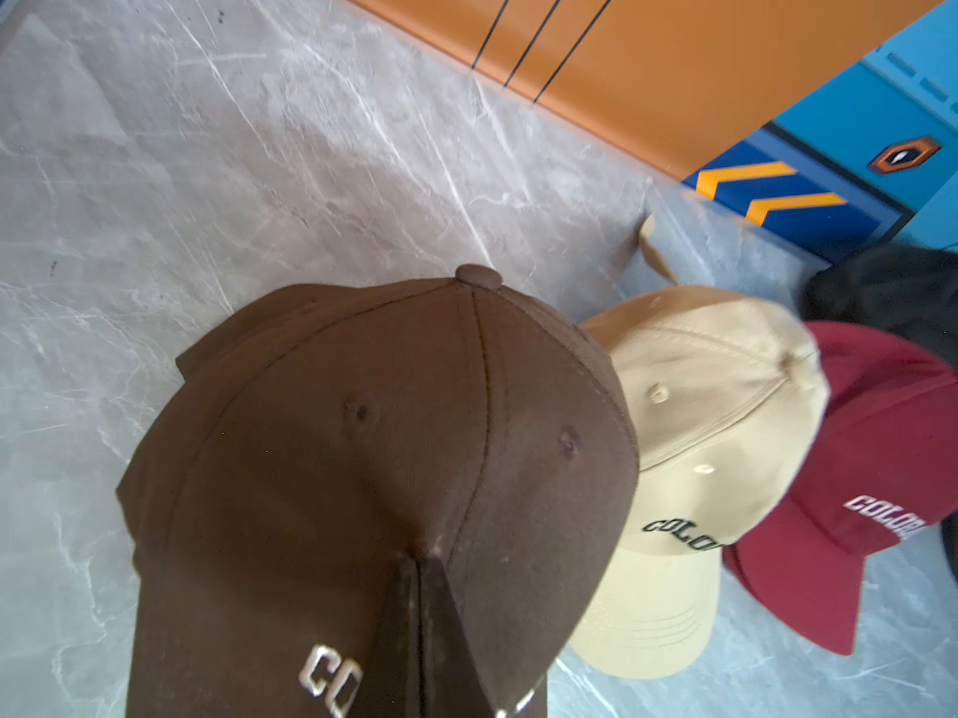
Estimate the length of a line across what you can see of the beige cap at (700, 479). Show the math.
Actual size ≈ 25.4 cm
Opposite edges: (694, 659), (708, 287)
Size in the image = √((708 − 694)² + (659 − 287)²) = 372 px
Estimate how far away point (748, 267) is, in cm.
45.5
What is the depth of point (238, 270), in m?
0.27
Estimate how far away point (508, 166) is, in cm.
36.8
